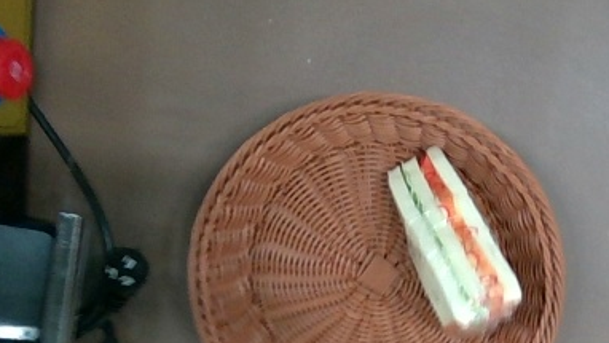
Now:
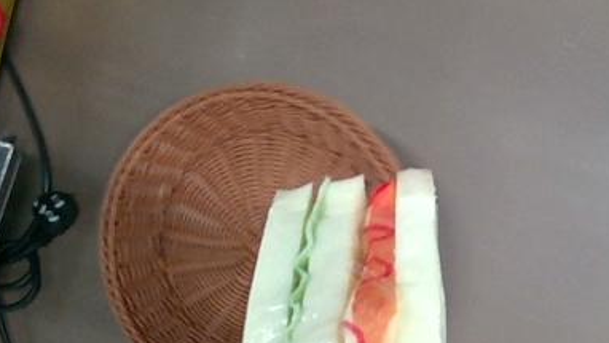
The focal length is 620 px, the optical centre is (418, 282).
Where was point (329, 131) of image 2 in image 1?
[436, 137]
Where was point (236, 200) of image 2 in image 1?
[333, 228]
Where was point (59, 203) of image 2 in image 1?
[131, 263]
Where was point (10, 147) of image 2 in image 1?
[76, 217]
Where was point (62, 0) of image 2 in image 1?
[83, 26]
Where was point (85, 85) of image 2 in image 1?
[129, 122]
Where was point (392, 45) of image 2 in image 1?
[483, 22]
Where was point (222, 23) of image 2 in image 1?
[279, 24]
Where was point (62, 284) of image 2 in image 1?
out of view
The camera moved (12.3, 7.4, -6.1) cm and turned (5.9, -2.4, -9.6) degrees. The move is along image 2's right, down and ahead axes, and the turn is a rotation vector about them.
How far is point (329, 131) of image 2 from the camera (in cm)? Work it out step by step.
In image 1: (436, 137)
Lens distortion: small
Corrected for the turn = (436, 137) rotated by (-5.9, 2.4, 9.6) degrees = (480, 209)
Parallax in x = 480 − 329 = 151 px
Pixels from centre = 480 − 418 = 62 px
Depth = (focal length × move right − pixels from centre × move ahead) / parallax = (620 × 12.3 − 62 × (-6.1)) / 151 = (7626 − (-378.2)) / 151 = 8004.2 / 151 = 53.0 cm
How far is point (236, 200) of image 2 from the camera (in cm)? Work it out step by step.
In image 1: (333, 228)
Lens distortion: small
Corrected for the turn = (333, 228) rotated by (-5.9, 2.4, 9.6) degrees = (364, 281)
Parallax in x = 364 − 236 = 128 px
Pixels from centre = 364 − 418 = -54 px
Depth = (focal length × move right − pixels from centre × move ahead) / parallax = (620 × 12.3 − (-54) × (-6.1)) / 128 = (7626 − 329.4) / 128 = 7296.6 / 128 = 57.0 cm
